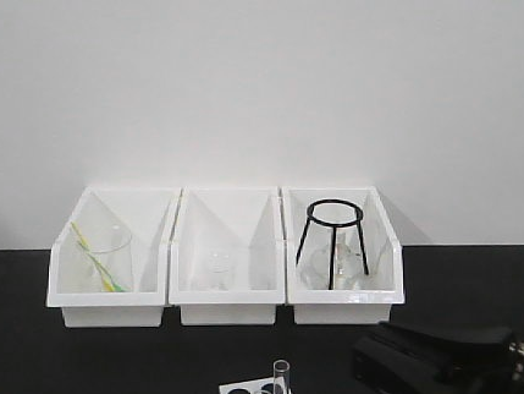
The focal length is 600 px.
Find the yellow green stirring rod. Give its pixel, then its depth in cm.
(109, 280), 90.3 cm
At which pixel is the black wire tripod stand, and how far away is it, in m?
(312, 218), 0.980 m
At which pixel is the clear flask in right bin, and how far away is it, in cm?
(315, 269), 94.1 cm
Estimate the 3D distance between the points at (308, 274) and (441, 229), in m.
0.250
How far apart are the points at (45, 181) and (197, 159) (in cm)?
24.9
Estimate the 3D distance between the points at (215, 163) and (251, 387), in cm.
43.7
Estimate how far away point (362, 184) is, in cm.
97.3
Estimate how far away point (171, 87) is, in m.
0.911
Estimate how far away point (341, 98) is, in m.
0.920
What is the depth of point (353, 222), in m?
0.980
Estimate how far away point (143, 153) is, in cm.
95.3
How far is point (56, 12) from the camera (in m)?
0.870
